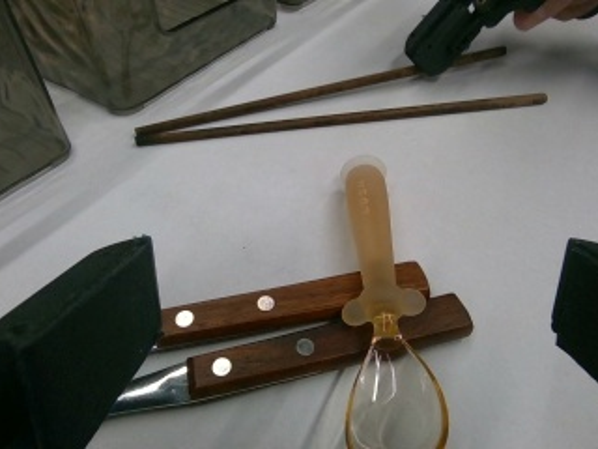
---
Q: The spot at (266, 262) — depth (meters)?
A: 0.165
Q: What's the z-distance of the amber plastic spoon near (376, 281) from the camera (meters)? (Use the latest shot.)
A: 0.138
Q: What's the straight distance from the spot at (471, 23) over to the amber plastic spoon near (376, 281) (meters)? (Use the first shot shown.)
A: 0.190
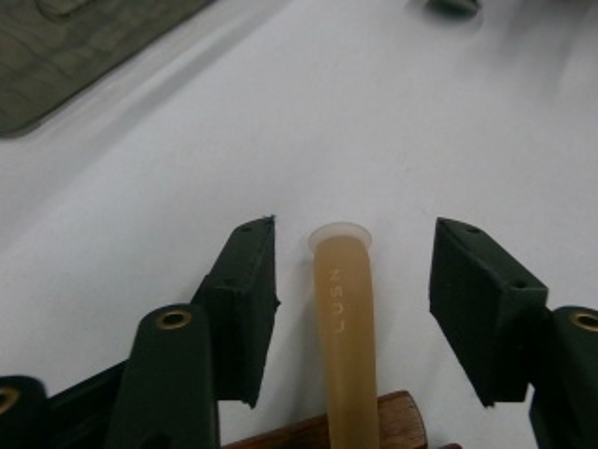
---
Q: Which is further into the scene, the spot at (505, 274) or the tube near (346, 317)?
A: tube near (346, 317)
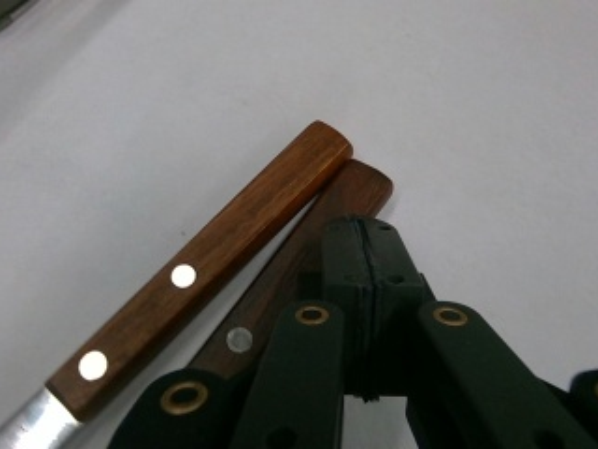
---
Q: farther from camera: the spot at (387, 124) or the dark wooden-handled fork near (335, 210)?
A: spot at (387, 124)
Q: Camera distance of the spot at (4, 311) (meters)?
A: 0.108
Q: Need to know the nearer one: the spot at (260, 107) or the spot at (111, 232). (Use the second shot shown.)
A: spot at (111, 232)
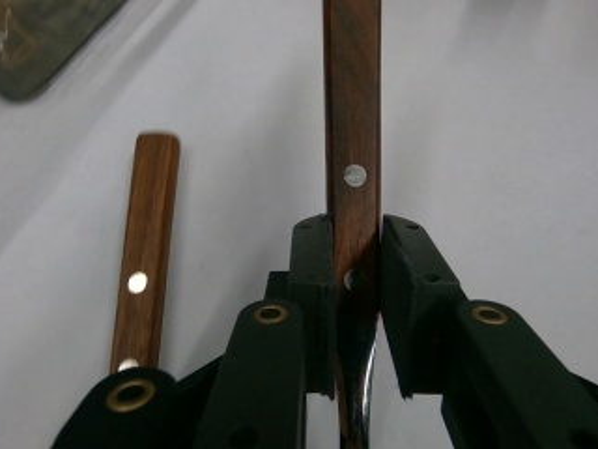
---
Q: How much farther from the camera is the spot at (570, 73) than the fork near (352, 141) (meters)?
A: 0.103
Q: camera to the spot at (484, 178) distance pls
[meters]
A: 0.167
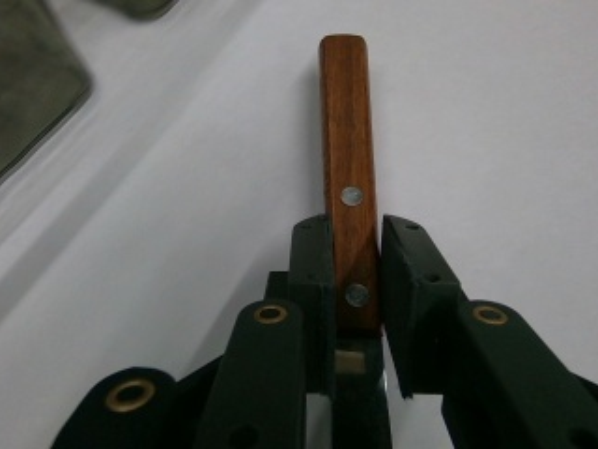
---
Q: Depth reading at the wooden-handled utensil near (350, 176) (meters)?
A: 0.097
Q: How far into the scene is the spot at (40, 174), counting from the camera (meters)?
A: 0.134
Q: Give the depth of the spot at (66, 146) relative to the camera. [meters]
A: 0.138
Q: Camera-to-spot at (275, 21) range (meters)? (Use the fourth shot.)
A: 0.205
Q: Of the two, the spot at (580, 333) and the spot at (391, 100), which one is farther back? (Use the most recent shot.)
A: spot at (391, 100)
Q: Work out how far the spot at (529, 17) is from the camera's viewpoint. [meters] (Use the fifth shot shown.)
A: 0.163
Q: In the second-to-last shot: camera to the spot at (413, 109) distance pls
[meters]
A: 0.183
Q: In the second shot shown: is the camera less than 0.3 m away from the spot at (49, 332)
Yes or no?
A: Yes.
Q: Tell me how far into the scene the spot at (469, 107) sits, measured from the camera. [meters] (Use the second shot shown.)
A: 0.196
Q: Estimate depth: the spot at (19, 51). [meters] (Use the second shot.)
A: 0.144
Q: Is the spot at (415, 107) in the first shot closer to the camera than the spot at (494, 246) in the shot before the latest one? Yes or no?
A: No.
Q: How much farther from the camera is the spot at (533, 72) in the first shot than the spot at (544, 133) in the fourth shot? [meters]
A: 0.107
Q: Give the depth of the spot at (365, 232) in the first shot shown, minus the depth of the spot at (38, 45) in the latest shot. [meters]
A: 0.031
